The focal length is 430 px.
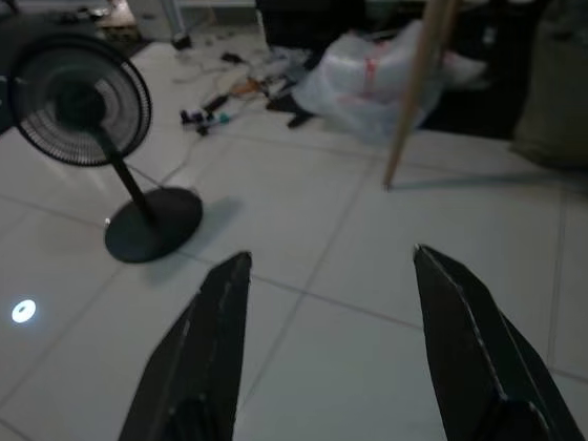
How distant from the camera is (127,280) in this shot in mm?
1077

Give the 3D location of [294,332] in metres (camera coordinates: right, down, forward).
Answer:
(0.002, 0.234, 0.904)

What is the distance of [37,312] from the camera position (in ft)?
3.460

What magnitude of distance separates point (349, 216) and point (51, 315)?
767 mm

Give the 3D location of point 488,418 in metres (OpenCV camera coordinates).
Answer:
(0.032, 0.033, 0.071)

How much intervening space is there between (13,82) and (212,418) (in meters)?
1.051

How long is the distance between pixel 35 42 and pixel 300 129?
773 millimetres

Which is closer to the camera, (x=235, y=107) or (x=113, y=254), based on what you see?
(x=113, y=254)

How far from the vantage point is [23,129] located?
0.918m

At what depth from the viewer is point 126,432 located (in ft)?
0.217

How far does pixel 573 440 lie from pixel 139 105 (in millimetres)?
1051

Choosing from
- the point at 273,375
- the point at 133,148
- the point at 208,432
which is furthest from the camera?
the point at 133,148

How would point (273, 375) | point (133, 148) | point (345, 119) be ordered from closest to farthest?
point (273, 375)
point (133, 148)
point (345, 119)

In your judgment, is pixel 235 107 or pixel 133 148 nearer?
pixel 133 148

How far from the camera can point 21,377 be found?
3.103 feet

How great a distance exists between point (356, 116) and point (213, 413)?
1288 mm

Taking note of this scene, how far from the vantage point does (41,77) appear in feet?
2.957

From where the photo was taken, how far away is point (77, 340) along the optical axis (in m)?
0.983

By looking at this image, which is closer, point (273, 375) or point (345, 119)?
point (273, 375)

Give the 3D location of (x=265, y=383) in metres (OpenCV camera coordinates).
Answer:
(-0.056, 0.319, 0.844)

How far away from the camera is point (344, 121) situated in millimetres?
1304

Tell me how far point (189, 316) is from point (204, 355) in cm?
1.2

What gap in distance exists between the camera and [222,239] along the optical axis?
3.658 ft
